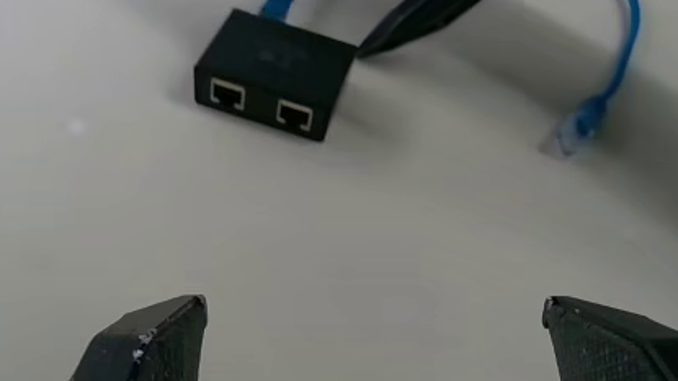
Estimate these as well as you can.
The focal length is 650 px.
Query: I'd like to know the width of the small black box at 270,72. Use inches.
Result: about 2.1 in
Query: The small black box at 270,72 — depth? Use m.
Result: about 0.243 m
